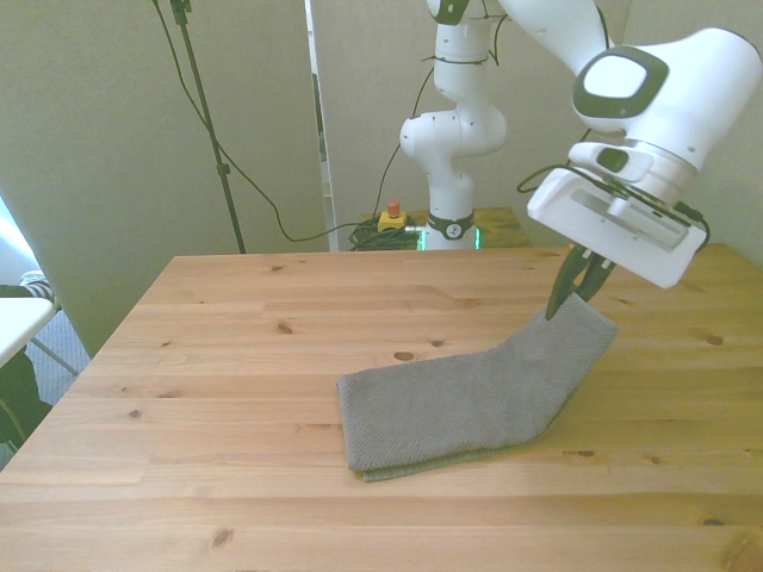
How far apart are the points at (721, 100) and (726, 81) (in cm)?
1.8
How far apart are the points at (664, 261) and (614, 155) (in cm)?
14.5
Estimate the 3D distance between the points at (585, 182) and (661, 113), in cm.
10.0
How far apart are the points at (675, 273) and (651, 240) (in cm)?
5.2
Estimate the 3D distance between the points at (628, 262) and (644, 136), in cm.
14.1
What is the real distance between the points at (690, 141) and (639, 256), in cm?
13.2
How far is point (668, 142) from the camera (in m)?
0.48
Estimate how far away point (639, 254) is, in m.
0.54
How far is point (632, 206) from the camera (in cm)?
51.9
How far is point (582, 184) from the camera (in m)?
0.52
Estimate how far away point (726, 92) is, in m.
0.46
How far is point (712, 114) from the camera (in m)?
0.47
